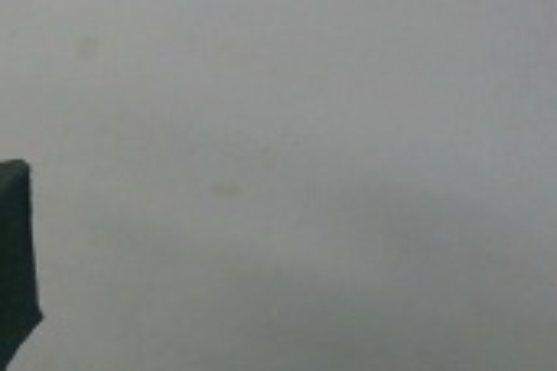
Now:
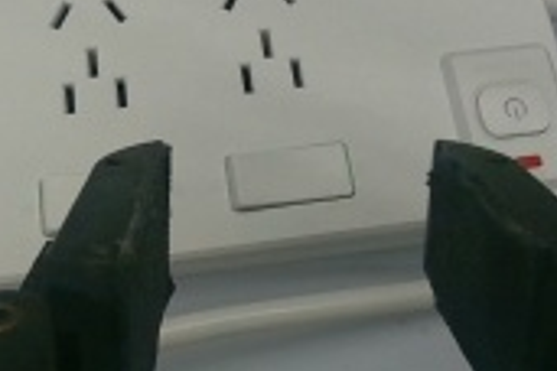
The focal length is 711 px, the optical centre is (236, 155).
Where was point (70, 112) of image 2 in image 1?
out of view
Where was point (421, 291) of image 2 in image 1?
out of view
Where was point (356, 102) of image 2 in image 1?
out of view
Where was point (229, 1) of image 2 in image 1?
out of view
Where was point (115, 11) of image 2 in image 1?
out of view
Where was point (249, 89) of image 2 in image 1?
out of view
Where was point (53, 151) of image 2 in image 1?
out of view
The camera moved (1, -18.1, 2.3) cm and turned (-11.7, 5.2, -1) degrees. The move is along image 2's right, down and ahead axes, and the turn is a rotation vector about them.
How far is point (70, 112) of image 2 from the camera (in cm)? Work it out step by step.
Same point in image 1: out of view, so can't triangulate
Depth by eye: about 17.2 cm
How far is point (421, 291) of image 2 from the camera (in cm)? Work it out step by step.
Same point in image 1: out of view, so can't triangulate
Depth by eye: about 17.4 cm
